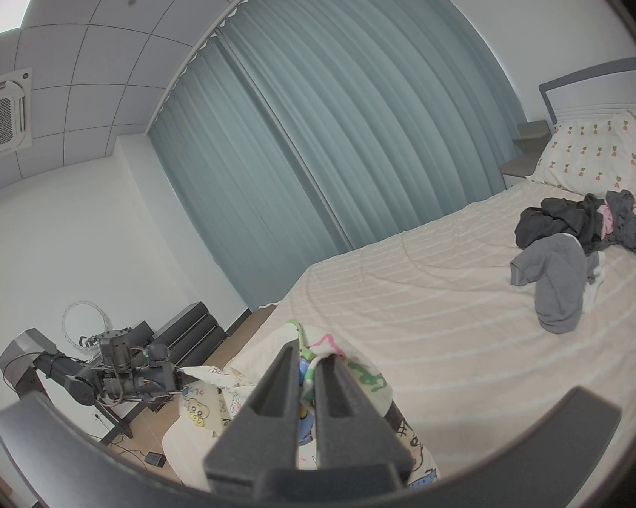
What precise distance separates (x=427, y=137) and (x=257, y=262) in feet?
6.30

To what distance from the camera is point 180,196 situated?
2045 mm

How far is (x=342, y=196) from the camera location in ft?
4.86

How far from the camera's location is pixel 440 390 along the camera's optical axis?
0.33 metres

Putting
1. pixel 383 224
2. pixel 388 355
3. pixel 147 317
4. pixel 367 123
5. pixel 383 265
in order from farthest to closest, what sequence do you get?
pixel 147 317 > pixel 383 224 > pixel 367 123 > pixel 383 265 > pixel 388 355

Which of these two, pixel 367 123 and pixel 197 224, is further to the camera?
pixel 197 224

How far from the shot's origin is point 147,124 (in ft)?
5.51

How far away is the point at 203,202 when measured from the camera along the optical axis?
195.8cm

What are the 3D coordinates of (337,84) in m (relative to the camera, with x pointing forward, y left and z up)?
(1.104, -0.164, 1.205)

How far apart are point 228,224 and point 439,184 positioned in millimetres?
1995

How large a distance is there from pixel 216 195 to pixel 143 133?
5.408 ft

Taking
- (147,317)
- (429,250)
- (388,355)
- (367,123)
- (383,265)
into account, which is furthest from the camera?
(147,317)

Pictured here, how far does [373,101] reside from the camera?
1102 millimetres

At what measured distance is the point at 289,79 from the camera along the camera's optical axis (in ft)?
3.81

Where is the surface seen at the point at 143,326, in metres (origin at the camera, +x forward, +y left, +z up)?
(1.378, 1.639, -0.734)

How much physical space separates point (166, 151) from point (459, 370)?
309.4 cm

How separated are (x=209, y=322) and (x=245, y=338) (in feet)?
1.58

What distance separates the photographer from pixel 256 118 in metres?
1.37

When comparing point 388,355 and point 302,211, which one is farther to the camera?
point 302,211

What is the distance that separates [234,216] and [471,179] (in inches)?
83.30

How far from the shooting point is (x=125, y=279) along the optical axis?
5.204ft

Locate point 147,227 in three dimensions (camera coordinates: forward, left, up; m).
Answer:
(1.828, 2.054, 0.297)

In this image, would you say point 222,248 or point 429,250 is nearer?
point 429,250
